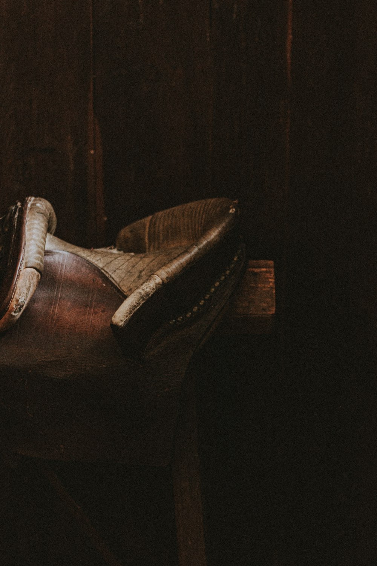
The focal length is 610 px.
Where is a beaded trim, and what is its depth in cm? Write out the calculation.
Location: (208, 293)
Endpoints: (176, 324), (241, 248)
Size in the image = √((241 - 176)² + (324 - 248)²) = 100 px
True size ≈ 18.7 cm
Depth = focal length × true size / size in the image = 610 × 18.7 / 100 = 114.1 cm
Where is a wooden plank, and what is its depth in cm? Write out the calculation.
Location: (252, 302)
Endpoints: (242, 333), (267, 261)
Size in the image = √((267 - 242)² + (333 - 261)²) = 76 px
True size ≈ 15.4 cm
Depth = focal length × true size / size in the image = 610 × 15.4 / 76 = 123.6 cm
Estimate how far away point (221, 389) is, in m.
1.566
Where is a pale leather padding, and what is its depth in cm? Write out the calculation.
Location: (119, 262)
Endpoints: (46, 248), (176, 256)
Size in the image = √((176 - 46)² + (256 - 248)²) = 130 px
True size ≈ 25.3 cm
Depth = focal length × true size / size in the image = 610 × 25.3 / 130 = 118.7 cm
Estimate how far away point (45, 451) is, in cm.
108.1
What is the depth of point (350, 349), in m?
1.503
